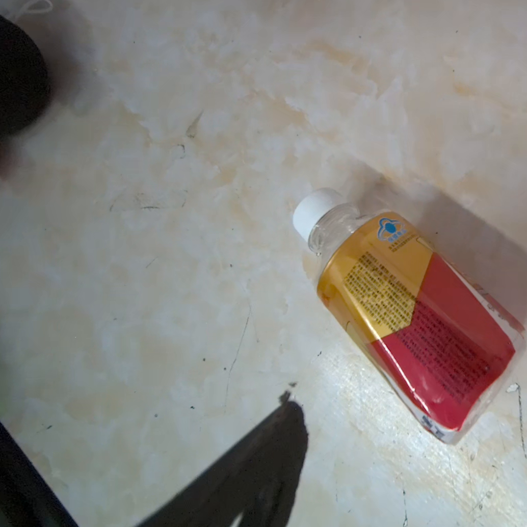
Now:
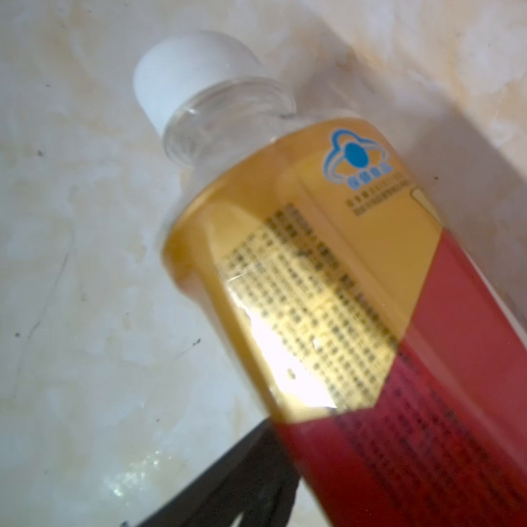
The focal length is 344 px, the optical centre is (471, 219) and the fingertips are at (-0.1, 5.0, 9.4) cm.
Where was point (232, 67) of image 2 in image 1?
[332, 202]
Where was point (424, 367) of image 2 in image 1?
[427, 305]
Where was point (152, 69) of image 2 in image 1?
[300, 212]
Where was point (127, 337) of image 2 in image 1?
[281, 358]
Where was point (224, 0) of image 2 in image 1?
[315, 165]
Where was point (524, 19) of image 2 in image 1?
[469, 138]
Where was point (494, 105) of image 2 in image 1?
[461, 186]
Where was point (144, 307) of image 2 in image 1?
[289, 339]
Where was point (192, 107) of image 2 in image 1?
[318, 224]
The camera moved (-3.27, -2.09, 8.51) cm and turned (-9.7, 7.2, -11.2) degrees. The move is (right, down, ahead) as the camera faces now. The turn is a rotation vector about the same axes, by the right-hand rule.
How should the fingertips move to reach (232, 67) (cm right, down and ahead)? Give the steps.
In image 1: (332, 202)
Lens distortion: small
Corrected for the turn = (332, 202) rotated by (9.7, -7.2, 11.2) degrees = (286, 106)
Parallax in x = 286 - 232 = 54 px
Pixels from centre = 286 - 471 = -185 px
Depth = (focal length * move right - pixels from centre * move ahead) / parallax = (344 * (-3.27) - (-185) * 8.51) / 54 = (-1124.88 - (-1574.35)) / 54 = 449.47 / 54 = 8.3 cm
Right of the camera ~ -5.8 cm
Down from the camera ~ -3.5 cm
Offset = (right, down, depth) - fingertips = (-5.8, -3.5, 8.3) - (-0.1, 5.0, 9.4) = (-5.7, -8.5, -1.1) cm
If I closed now, would that point be between the fingertips? no
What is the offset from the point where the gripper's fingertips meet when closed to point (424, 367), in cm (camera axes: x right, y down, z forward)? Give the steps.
In image 1: (427, 305)
Lens distortion: small
Corrected for the turn = (427, 305) rotated by (9.7, -7.2, 11.2) degrees = (374, 233)
Parallax in y = 233 - 367 = -134 px
Pixels from centre = 233 - 219 = 14 px
Depth = (focal length * move down - pixels from centre * move ahead) / parallax = (344 * (-2.09) - 14 * 8.51) / (-134) = (-718.96 - 119.14) / (-134) = -838.1 / (-134) = 6.3 cm
Right of the camera ~ -0.8 cm
Down from the camera ~ 2.5 cm
Offset = (right, down, depth) - fingertips = (-0.8, 2.5, 6.3) - (-0.1, 5.0, 9.4) = (-0.7, -2.5, -3.1) cm
If I closed now, would that point be between the fingertips? no
